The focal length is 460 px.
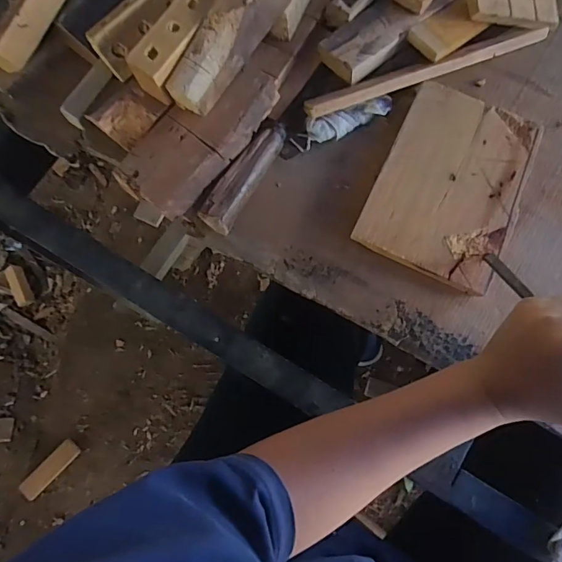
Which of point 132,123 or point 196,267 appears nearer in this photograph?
point 132,123

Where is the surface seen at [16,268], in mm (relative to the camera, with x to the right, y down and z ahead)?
(-677, -29, 1236)

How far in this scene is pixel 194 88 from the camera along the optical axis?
0.418 m

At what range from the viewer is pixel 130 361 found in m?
1.127

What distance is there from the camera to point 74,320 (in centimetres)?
117.4

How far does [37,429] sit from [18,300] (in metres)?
0.335

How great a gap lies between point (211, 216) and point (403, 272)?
0.188 m

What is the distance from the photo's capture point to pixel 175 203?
1.391 feet

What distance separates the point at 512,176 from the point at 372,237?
0.158 m

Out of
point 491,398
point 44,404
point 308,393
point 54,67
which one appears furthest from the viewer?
point 44,404

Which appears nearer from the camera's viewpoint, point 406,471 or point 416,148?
point 406,471

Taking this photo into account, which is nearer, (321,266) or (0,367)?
(321,266)

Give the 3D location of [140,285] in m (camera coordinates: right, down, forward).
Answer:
(-0.136, 0.005, 0.457)

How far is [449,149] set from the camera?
0.448m

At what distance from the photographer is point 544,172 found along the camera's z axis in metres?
0.456

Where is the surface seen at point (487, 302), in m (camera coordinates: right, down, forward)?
(0.198, 0.021, 0.421)

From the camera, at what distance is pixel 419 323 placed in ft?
1.379

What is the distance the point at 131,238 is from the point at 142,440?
50.4 centimetres

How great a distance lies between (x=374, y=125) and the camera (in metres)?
0.474

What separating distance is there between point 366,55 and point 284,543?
0.439 metres

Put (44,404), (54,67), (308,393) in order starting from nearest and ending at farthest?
(308,393)
(54,67)
(44,404)

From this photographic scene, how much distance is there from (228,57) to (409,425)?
0.353 m

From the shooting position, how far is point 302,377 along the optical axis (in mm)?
424
